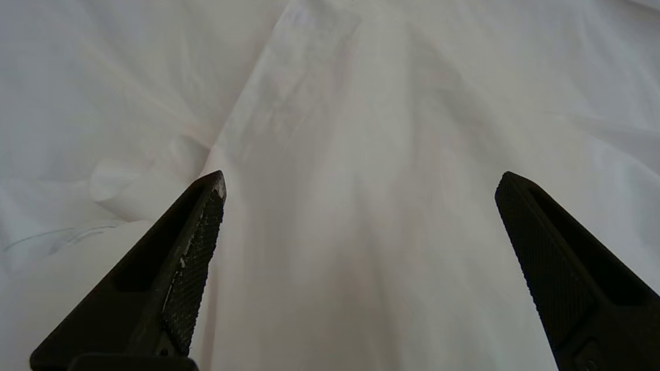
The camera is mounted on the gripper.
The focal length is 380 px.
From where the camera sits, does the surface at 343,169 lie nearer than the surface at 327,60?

yep

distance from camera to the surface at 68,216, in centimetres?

26.9 cm

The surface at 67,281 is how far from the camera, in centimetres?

24.2 cm

